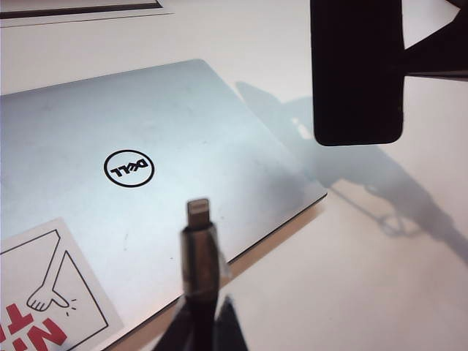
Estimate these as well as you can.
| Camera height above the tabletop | 0.254 metres |
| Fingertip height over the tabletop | 0.159 metres |
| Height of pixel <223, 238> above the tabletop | 0.019 metres |
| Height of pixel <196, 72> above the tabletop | 0.020 metres |
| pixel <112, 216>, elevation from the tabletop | 0.020 metres |
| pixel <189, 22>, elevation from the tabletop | 0.000 metres |
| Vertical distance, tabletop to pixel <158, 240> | 0.019 metres |
